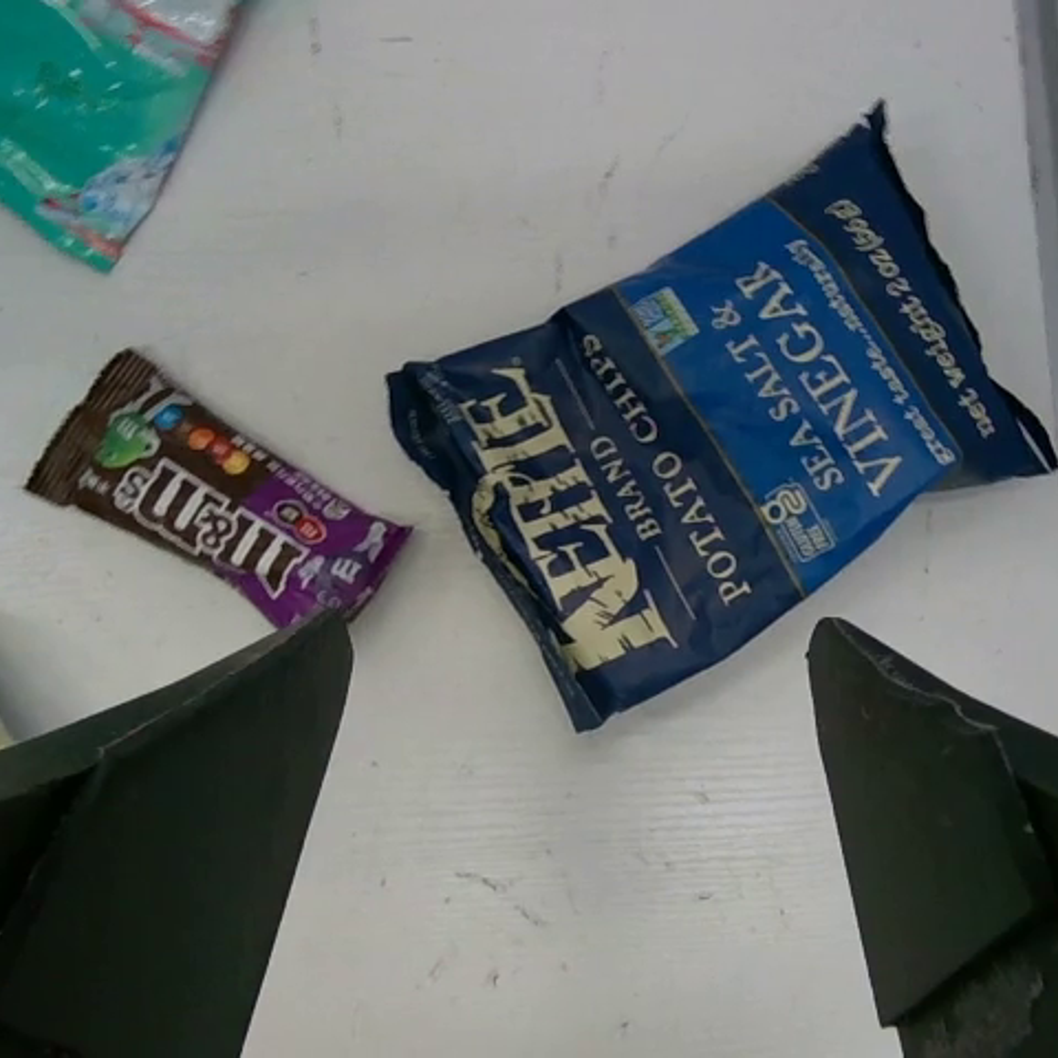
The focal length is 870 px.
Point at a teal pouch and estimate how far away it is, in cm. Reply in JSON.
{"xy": [56, 100], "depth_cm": 30.2}
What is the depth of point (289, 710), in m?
0.124
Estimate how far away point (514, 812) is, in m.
0.319
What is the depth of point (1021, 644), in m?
0.326
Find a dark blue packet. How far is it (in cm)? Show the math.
Location: (664, 461)
Edge pixels: (482, 557), (957, 295)
Size in the image = √((957 - 482)² + (557 - 295)²) = 542 px
Real size ≈ 18.5 cm
Distance from the camera = focal length × real size / size in the image = 870 × 18.5 / 542 = 29.7 cm
